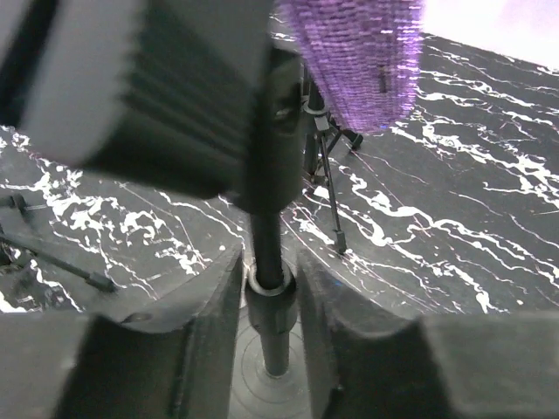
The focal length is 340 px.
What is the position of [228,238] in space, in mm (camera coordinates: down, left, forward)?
(26, 43, 332)

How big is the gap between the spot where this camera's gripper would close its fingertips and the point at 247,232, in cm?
18.8

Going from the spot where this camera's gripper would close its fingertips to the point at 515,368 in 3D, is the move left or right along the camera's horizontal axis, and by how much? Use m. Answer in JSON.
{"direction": "right", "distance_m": 0.024}

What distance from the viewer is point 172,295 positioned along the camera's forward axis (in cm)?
9.1

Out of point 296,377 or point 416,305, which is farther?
point 416,305

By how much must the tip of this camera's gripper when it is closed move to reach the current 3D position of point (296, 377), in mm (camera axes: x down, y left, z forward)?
(103, -19, 100)

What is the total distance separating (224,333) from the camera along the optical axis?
0.088 m

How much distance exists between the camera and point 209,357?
0.066 m

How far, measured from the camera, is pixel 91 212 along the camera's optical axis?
355mm

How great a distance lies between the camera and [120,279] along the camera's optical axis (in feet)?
1.006

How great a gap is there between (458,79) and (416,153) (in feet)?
0.619

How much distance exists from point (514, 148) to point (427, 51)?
0.794ft

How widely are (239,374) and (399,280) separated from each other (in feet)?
0.514

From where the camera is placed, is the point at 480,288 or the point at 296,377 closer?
the point at 296,377

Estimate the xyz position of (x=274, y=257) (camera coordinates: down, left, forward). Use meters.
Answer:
(0.017, -0.001, 0.127)

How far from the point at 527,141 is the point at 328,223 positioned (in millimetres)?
282

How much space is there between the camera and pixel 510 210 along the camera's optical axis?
346 mm

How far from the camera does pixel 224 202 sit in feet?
1.184

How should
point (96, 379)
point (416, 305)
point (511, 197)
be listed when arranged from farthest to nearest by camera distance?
point (511, 197), point (416, 305), point (96, 379)

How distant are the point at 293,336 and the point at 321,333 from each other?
0.685 feet

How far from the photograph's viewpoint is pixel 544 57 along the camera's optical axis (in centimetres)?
52.4

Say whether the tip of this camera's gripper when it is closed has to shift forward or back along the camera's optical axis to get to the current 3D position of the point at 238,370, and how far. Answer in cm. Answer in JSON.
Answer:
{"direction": "forward", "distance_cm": 10.6}

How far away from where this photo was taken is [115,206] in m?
0.360

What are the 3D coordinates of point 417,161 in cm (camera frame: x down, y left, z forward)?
(-5.9, -16.6, 39.3)

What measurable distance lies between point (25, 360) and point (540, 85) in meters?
0.639

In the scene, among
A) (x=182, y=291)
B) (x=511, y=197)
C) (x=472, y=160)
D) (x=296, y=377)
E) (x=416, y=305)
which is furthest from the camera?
(x=472, y=160)

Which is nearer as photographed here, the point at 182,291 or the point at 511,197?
the point at 182,291
